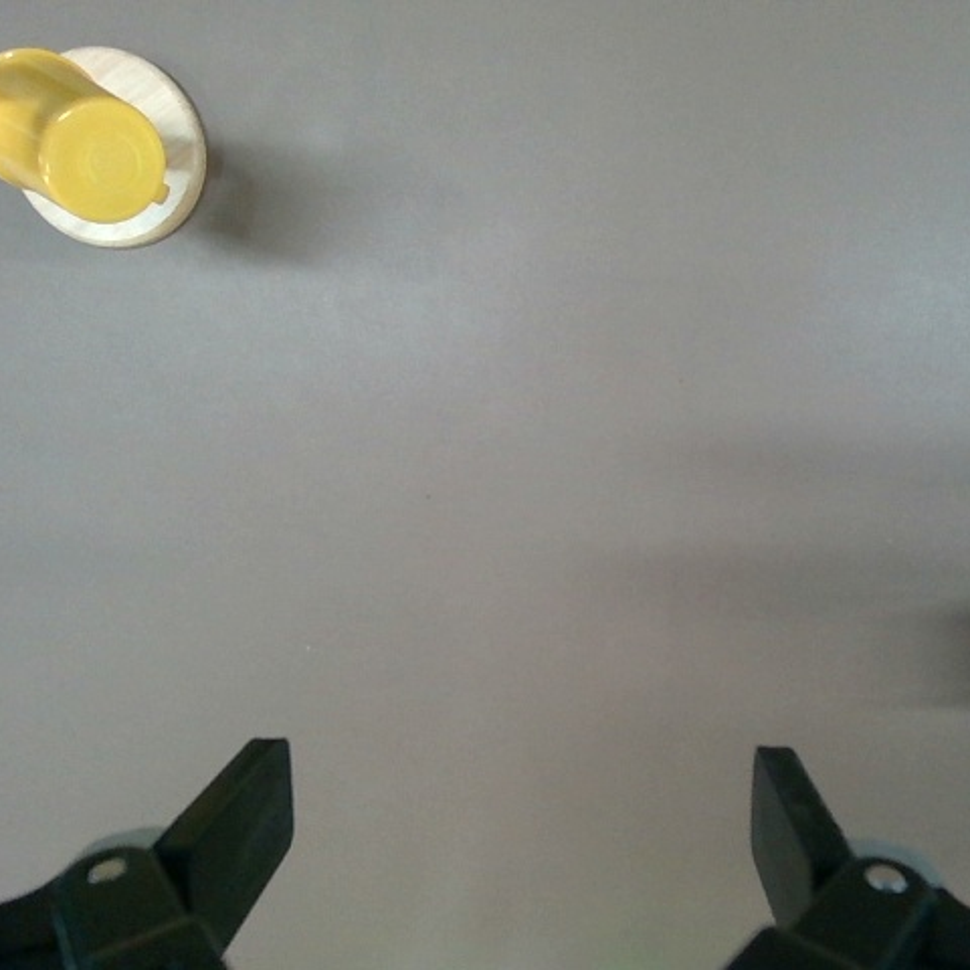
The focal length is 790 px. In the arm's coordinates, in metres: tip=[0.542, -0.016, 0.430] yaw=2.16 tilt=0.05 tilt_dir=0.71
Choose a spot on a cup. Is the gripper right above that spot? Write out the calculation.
Cup: pixel (55, 136)
Spot straight below the gripper: (555, 498)
Offset right in the picture ≈ -0.250 m
Offset up in the picture ≈ 0.220 m
Picture right, in the arm's axes = (cos(yaw), sin(yaw)) = (cos(2.16), sin(2.16)) = (-0.556, 0.831)
Picture up, in the arm's axes = (-sin(yaw), cos(yaw)) = (-0.831, -0.556)
Move = offset right × picture right + offset up × picture up = -0.250 × (-0.556, 0.831) + 0.220 × (-0.831, -0.556) = (-0.044, -0.330) m
Target = tip + move = (0.542, -0.016) + (-0.044, -0.330) = (0.498, -0.346) m
Distance to move = √((-0.044)² + (-0.330)²) = 0.333 m
Lined up (within 0.02 m)? 0.333 ≥ 0.02, so no
